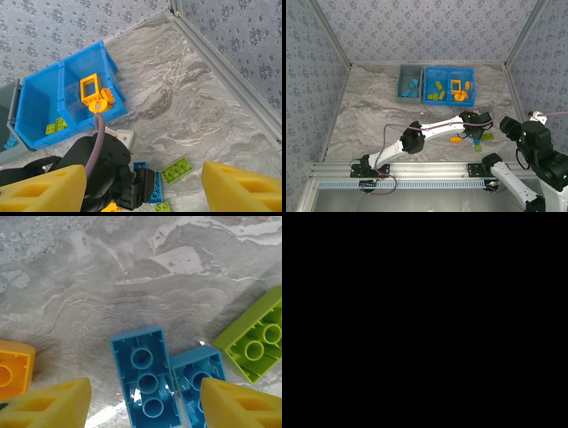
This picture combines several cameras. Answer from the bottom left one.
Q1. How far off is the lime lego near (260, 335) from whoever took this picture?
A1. 111 mm or so.

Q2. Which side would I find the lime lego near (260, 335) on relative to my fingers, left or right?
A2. Should be right.

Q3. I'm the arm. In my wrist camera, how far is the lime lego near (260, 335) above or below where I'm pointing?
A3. About 16 mm up.

